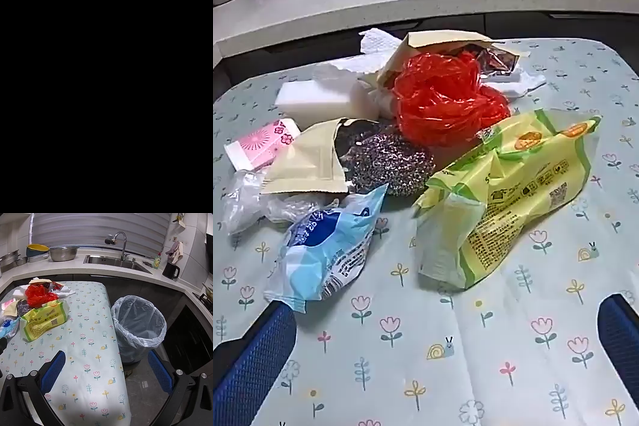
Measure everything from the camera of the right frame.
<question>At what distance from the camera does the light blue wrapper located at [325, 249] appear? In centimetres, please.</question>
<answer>about 27.0 cm</answer>
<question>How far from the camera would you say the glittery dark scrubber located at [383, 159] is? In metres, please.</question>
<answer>about 0.315 m</answer>
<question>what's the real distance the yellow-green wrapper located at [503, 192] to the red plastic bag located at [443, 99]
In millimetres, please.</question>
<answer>about 98 mm</answer>
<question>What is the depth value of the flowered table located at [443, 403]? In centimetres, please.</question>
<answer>about 21.5 cm</answer>
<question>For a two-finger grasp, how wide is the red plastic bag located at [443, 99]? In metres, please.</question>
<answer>about 0.086 m</answer>
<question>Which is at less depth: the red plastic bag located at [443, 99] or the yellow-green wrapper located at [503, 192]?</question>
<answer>the yellow-green wrapper</answer>
